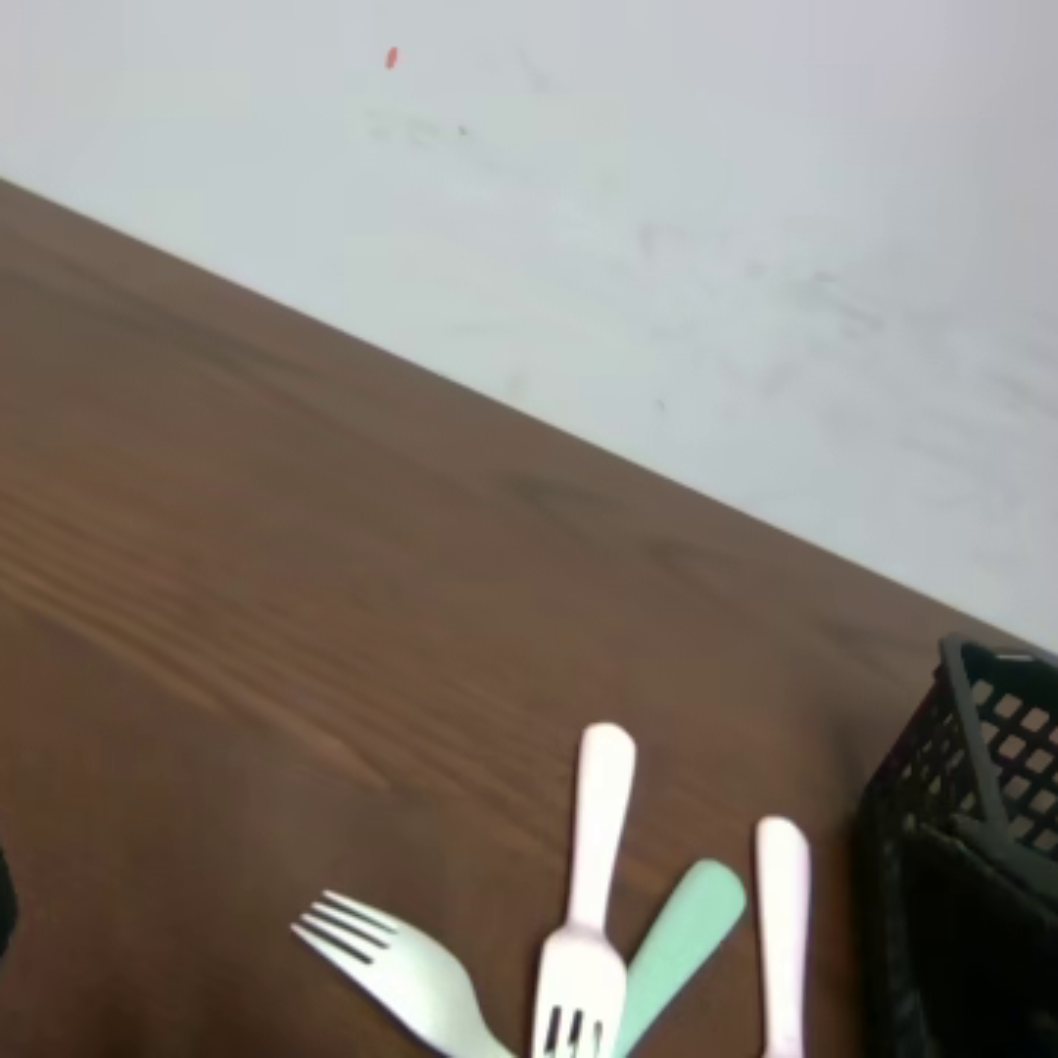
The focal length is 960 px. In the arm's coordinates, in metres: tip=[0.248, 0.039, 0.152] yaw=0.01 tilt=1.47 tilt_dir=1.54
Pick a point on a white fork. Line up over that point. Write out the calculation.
White fork: pixel (586, 971)
Going straight down, the gripper lands: below the image
Offset right in the image ~ 0.113 m
Offset up in the image ~ 0.117 m
Image right, in the arm's axes = (cos(yaw), sin(yaw)) = (cos(0.01), sin(0.01)) = (1.000, 0.010)
Image up, in the arm's axes = (-sin(yaw), cos(yaw)) = (-0.010, 1.000)
Move = offset right * image right + offset up * image up = 0.113 * (1.000, 0.010) + 0.117 * (-0.010, 1.000) = (0.112, 0.118) m
New position = tip + move = (0.248, 0.039) + (0.112, 0.118) = (0.360, 0.157) m
Length of the move = sqrt(0.112**2 + 0.118**2) = 0.163 m
Lined up before the move (within 0.02 m)? 0.163 >= 0.02, so no
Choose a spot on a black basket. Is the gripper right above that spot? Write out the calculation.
Black basket: pixel (1041, 803)
Going straight down, the gripper lands: below the image
Offset right in the image ~ 0.312 m
Offset up in the image ~ 0.210 m
Image right, in the arm's axes = (cos(yaw), sin(yaw)) = (cos(0.01), sin(0.01)) = (1.000, 0.010)
Image up, in the arm's axes = (-sin(yaw), cos(yaw)) = (-0.010, 1.000)
Move = offset right * image right + offset up * image up = 0.312 * (1.000, 0.010) + 0.210 * (-0.010, 1.000) = (0.310, 0.213) m
New position = tip + move = (0.248, 0.039) + (0.310, 0.213) = (0.558, 0.252) m
Length of the move = sqrt(0.310**2 + 0.213**2) = 0.376 m
Lined up (within 0.02 m)? 0.376 >= 0.02, so no
